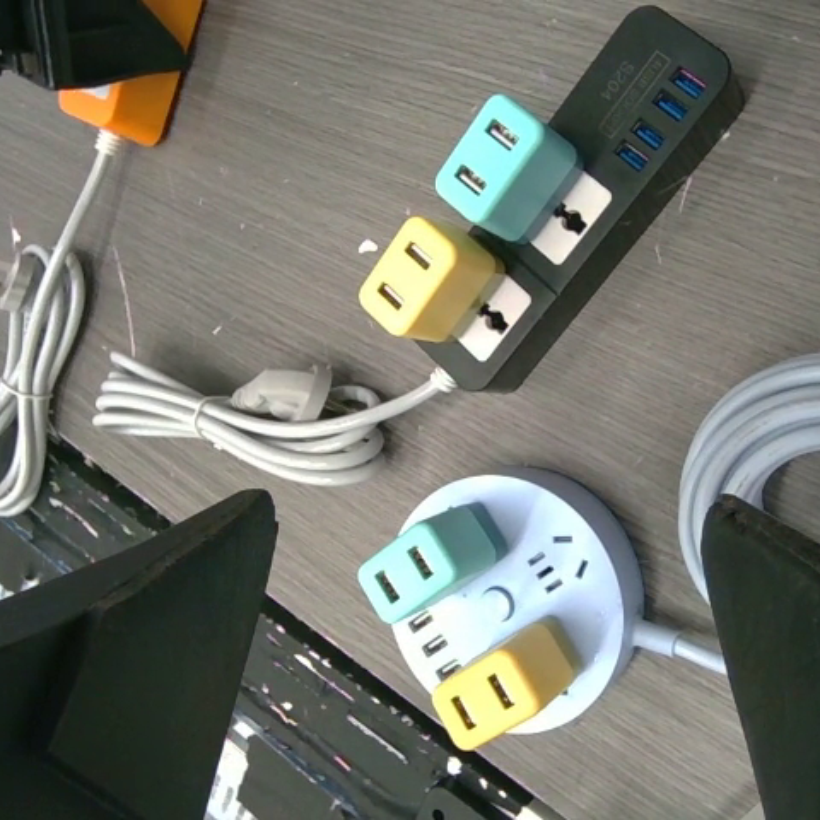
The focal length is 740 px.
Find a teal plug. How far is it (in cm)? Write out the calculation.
Position in the image: (508, 169)
Edges: (474, 222), (541, 123)
Size in pixels = √((541 − 474)² + (222 − 123)²) = 120 px
True size ≈ 3.8 cm
Distance from the camera = focal length × true size ÷ size in pixels = 740 × 3.8 ÷ 120 = 23.4 cm
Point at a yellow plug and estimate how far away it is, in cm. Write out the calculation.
Position in the image: (497, 692)
Edges: (445, 725), (569, 646)
Size in pixels = √((569 − 445)² + (725 − 646)²) = 147 px
True size ≈ 5.3 cm
Distance from the camera = focal length × true size ÷ size in pixels = 740 × 5.3 ÷ 147 = 26.7 cm
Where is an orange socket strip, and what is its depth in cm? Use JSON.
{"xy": [125, 106], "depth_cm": 38.9}
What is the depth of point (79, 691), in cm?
8.1
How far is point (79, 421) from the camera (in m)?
0.458
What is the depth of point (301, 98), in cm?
37.4
